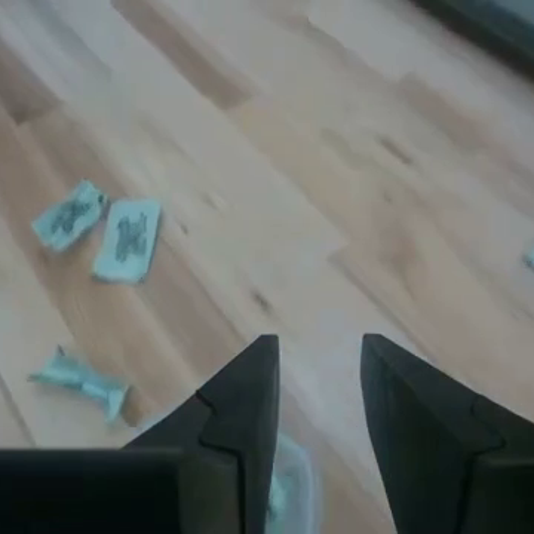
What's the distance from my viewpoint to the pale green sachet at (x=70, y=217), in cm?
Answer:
Depth: 32.6 centimeters.
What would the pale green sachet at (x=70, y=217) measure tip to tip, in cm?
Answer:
I'd put the pale green sachet at (x=70, y=217) at 5.2 centimeters.
